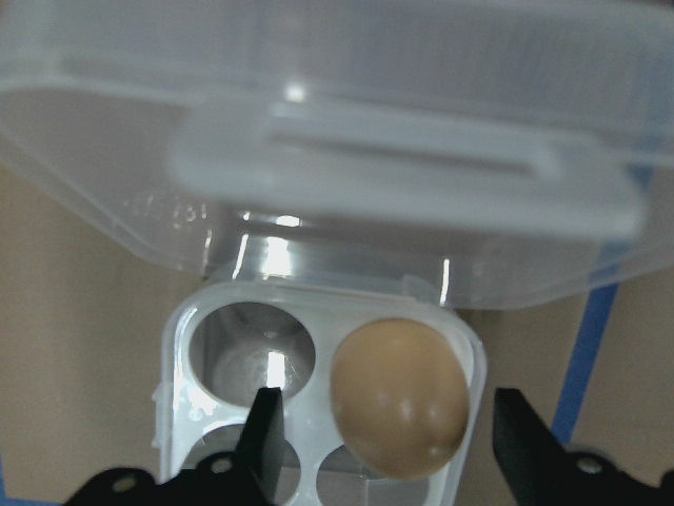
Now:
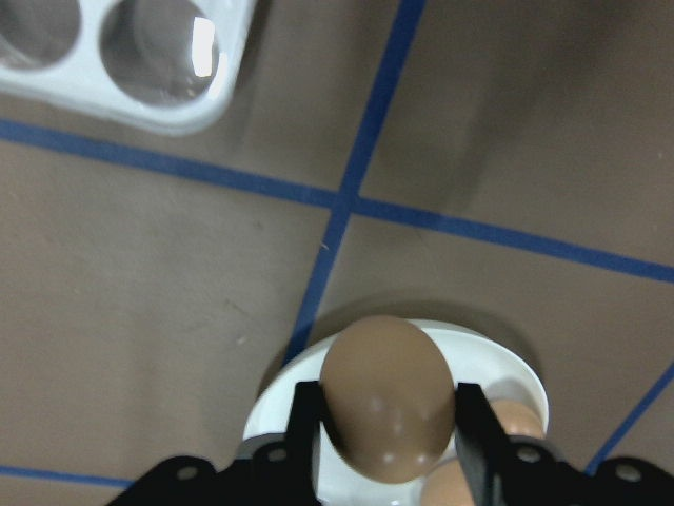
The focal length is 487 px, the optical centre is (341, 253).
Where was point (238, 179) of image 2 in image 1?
out of view
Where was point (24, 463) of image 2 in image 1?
out of view
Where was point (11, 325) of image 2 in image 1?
out of view
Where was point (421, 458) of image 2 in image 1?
moved
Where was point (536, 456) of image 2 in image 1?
on the gripper
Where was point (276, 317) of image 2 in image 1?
out of view
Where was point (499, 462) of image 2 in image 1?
on the gripper
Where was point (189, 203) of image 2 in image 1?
out of view
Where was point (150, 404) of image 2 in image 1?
out of view
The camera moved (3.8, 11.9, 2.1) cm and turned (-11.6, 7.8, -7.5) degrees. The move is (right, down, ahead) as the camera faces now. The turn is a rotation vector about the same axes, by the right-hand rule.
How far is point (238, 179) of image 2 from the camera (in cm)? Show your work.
Same point in image 1: out of view, so can't triangulate
Depth ≈ 22.4 cm
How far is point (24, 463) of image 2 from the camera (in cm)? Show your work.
Same point in image 1: out of view, so can't triangulate
Depth ≈ 30.6 cm
